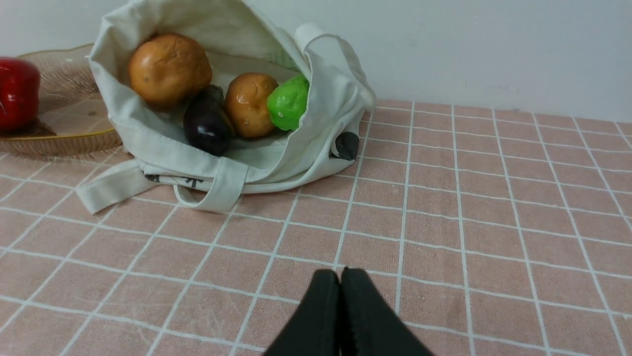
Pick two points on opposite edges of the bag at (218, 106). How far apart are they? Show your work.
Real size ≈ 27.0 cm
Opposite edges: (106, 106), (373, 106)
Apparent size = 373 − 106 = 267 px
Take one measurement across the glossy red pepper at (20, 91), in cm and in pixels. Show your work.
Real size ≈ 6.8 cm
Opposite edges: (20, 59), (20, 128)
Apparent size = 128 − 59 = 69 px
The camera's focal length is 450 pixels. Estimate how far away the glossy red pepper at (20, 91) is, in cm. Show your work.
Distance = focal length × real size / apparent size = 450 × 6.8 / 69 = 44.3 cm
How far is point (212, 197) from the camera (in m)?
0.37
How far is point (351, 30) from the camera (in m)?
0.55
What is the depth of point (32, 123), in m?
0.47
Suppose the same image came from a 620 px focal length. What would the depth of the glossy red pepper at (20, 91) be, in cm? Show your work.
Distance = focal length × real size / apparent size = 620 × 6.8 / 69 = 61.1 cm
